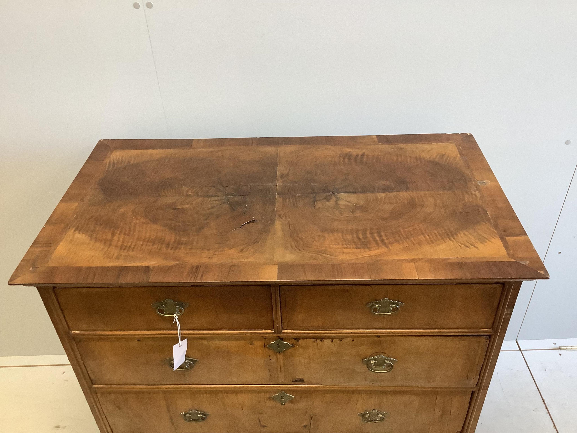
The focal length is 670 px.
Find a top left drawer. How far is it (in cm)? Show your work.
Position in the image: (150, 319)
Endpoints: (62, 308), (271, 308)
Apparent size = 271 - 62 = 209 px
Actual size ≈ 40.6 cm
Depth = focal length * actual size / apparent size = 670 * 40.6 / 209 = 130.2 cm
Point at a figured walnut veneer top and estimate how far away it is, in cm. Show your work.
Position in the image: (280, 215)
Endpoints: (46, 223), (511, 211)
Apparent size = sqrt((511 - 46)^2 + (223 - 211)^2) = 465 px
Actual size ≈ 93.4 cm
Depth = focal length * actual size / apparent size = 670 * 93.4 / 465 = 134.6 cm
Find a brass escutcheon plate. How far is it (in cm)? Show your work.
Position in the image: (169, 308)
Endpoints: (152, 307), (187, 306)
Apparent size = sqrt((187 - 152)^2 + (307 - 306)^2) = 35 px
Actual size ≈ 6.8 cm
Depth = focal length * actual size / apparent size = 670 * 6.8 / 35 = 130.2 cm
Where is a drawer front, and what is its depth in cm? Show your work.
Position in the image: (290, 361)
Endpoints: (82, 358), (480, 361)
Apparent size = sqrt((480 - 82)^2 + (361 - 358)^2) = 398 px
Actual size ≈ 82.1 cm
Depth = focal length * actual size / apparent size = 670 * 82.1 / 398 = 138.2 cm
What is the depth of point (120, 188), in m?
1.43
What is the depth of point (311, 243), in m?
1.28
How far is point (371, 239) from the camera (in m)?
1.29
